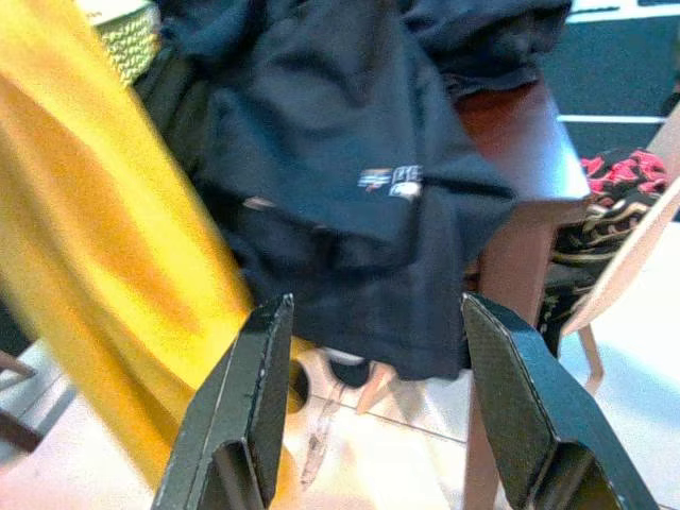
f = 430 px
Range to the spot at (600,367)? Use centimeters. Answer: approx. 82.9 cm
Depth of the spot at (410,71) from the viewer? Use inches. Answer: approx. 9.4 in
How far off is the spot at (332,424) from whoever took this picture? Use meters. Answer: approx. 0.893 m
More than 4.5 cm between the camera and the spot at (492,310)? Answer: yes
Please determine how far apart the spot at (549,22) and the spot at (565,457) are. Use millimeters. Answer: approx. 333 mm
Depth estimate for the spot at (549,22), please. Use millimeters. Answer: approx. 310 mm
